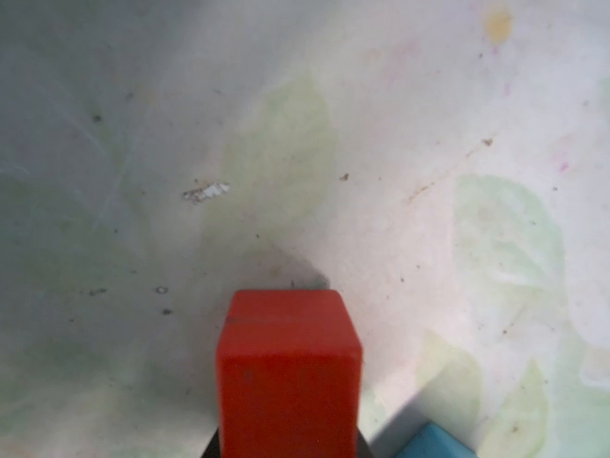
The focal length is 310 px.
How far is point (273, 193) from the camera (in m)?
0.079
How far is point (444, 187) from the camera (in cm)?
8.3
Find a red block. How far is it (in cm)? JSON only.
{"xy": [310, 420], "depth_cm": 6.5}
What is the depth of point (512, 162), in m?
0.083
